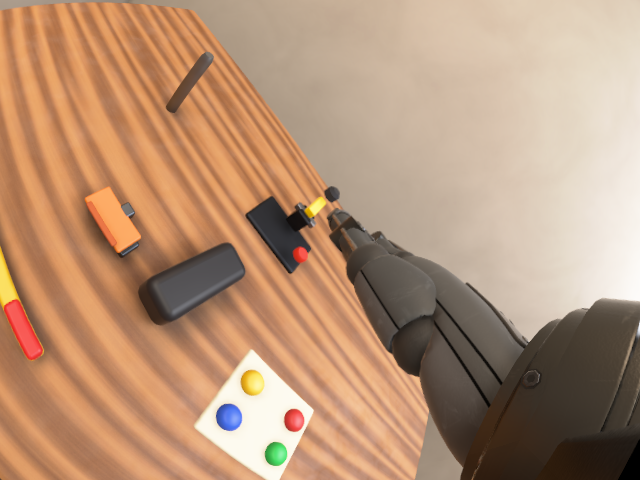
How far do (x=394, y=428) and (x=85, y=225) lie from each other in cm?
66.5

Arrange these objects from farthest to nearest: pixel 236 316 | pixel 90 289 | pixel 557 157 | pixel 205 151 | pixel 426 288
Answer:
pixel 557 157 → pixel 205 151 → pixel 236 316 → pixel 90 289 → pixel 426 288

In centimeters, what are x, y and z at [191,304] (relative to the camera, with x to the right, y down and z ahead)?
(-13.8, 6.9, 29.3)

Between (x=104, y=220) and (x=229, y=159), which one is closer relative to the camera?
(x=104, y=220)

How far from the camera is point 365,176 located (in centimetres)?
115.4

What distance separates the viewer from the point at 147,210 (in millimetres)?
345

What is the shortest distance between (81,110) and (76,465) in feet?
1.450

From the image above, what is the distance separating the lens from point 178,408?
0.271 m

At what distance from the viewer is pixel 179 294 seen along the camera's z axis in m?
0.284

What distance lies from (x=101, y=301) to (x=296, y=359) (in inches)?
11.61

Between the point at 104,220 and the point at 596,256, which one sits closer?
the point at 104,220

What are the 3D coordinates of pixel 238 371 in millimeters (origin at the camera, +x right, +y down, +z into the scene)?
(-106, 171, 349)

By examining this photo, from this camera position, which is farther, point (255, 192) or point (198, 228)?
point (255, 192)

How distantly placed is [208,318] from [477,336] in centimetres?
35.4

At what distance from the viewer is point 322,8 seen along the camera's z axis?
2.876 ft

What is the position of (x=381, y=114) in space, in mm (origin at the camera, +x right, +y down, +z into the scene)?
(228, -464, 1012)

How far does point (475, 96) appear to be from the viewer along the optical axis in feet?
2.789

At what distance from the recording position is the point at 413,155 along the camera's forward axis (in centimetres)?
104.2

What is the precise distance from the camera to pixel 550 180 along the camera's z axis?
0.863 metres

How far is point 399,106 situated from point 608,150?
85.8 cm

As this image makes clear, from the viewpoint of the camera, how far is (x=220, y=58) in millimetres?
613

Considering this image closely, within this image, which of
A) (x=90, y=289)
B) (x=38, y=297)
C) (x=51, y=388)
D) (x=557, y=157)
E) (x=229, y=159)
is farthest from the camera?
(x=557, y=157)

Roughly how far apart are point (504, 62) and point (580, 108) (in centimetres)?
33.5
